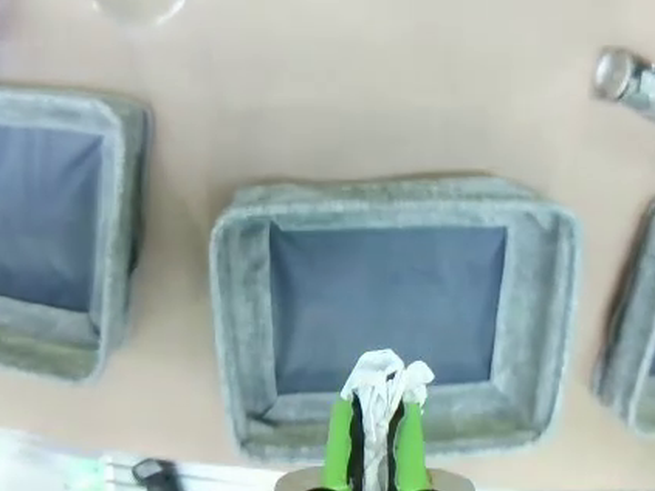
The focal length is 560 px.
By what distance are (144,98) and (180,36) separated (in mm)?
61

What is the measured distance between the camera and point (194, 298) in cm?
47.7

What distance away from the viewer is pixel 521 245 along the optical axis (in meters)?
0.481

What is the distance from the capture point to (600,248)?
1.801ft

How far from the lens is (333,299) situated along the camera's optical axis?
1.633 feet

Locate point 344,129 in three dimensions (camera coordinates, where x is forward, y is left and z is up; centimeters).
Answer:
(48.6, -1.5, 10.2)

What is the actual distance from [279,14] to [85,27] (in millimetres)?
167

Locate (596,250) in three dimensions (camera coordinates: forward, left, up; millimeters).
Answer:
(548, -284, 0)

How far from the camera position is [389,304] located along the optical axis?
1.662 feet

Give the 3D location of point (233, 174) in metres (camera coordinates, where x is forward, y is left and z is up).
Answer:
(0.472, 0.080, 0.061)

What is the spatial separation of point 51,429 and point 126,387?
0.090 meters

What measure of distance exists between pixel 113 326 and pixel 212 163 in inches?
6.28

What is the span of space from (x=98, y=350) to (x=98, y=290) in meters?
0.052

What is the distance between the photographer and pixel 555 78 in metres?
0.518

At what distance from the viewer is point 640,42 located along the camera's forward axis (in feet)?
1.622

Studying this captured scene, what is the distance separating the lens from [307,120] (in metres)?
0.479

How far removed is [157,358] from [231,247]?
0.135 meters

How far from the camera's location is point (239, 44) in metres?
0.458
